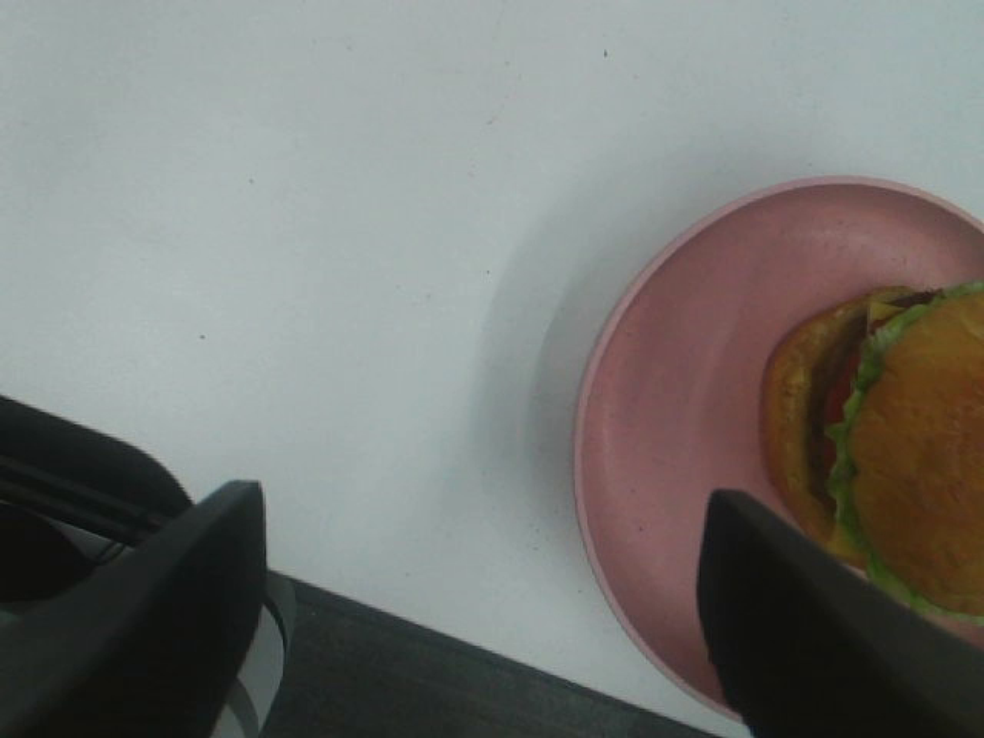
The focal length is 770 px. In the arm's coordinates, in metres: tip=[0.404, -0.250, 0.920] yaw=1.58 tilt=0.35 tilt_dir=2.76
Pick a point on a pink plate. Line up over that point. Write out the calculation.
Pink plate: at (668, 414)
Spot straight below the gripper: (417, 405)
Error right in the image: about 0.095 m
Error up in the image: about -0.003 m
Image right, in the arm's axes = (cos(yaw), sin(yaw)) = (cos(1.58), sin(1.58)) = (-0.009, 1.000)
Image up, in the arm's axes = (-sin(yaw), cos(yaw)) = (-1.000, -0.009)
Move = error right * image right + error up * image up = 0.095 * (-0.009, 1.000) + (-0.003) * (-1.000, -0.009) = (0.002, 0.095) m
Target = tip + move = (0.404, -0.250) + (0.002, 0.095) = (0.406, -0.155) m
Length of the move = sqrt(0.002^2 + 0.095^2) = 0.095 m
Lined up already (within 0.02 m)? 0.095 >= 0.02, so no
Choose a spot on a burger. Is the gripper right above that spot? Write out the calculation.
Burger: at (872, 388)
Spot straight below the gripper: (417, 405)
Error right in the image: about 0.137 m
Error up in the image: about 0.013 m
Image right, in the arm's axes = (cos(yaw), sin(yaw)) = (cos(1.58), sin(1.58)) = (-0.009, 1.000)
Image up, in the arm's axes = (-sin(yaw), cos(yaw)) = (-1.000, -0.009)
Move = error right * image right + error up * image up = 0.137 * (-0.009, 1.000) + 0.013 * (-1.000, -0.009) = (-0.014, 0.137) m
Target = tip + move = (0.404, -0.250) + (-0.014, 0.137) = (0.390, -0.113) m
Length of the move = sqrt((-0.014)^2 + 0.137^2) = 0.138 m
Lined up (within 0.02 m)? 0.138 >= 0.02, so no
